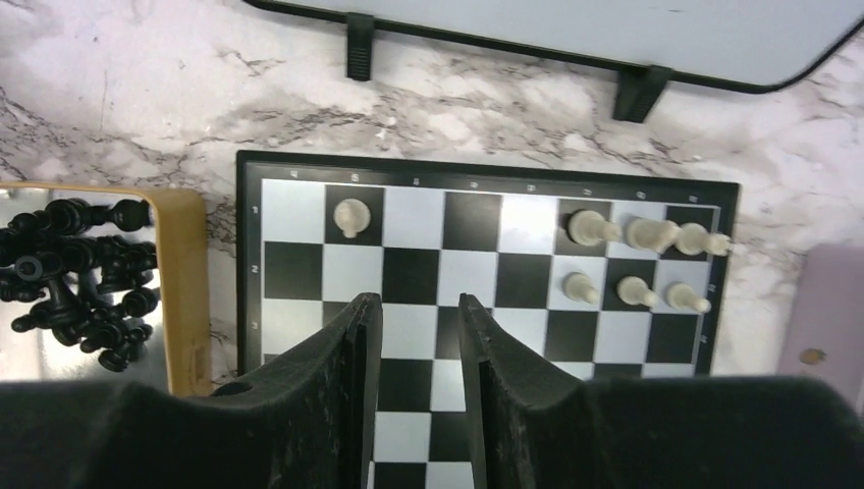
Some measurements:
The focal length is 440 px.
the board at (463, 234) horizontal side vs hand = right
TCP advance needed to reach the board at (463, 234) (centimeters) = 8.0
